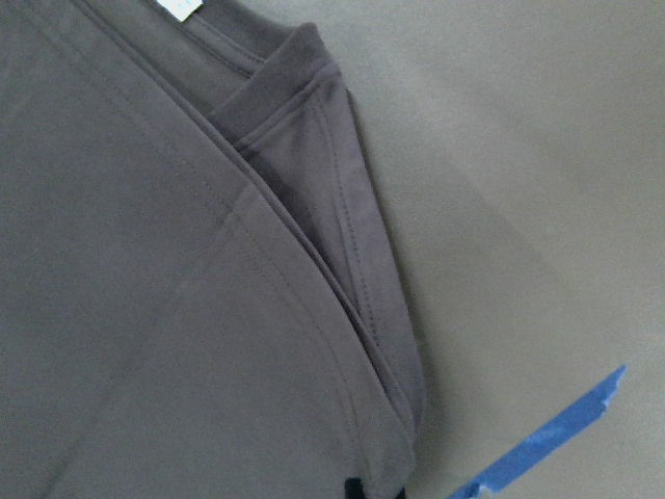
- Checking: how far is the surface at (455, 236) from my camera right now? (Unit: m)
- Somewhere near 0.184 m.
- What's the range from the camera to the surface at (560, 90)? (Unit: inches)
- 6.9 in or so.
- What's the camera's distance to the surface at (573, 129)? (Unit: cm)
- 17.4 cm, roughly.
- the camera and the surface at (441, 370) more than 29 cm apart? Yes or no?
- no
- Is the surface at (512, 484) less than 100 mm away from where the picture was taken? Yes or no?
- no
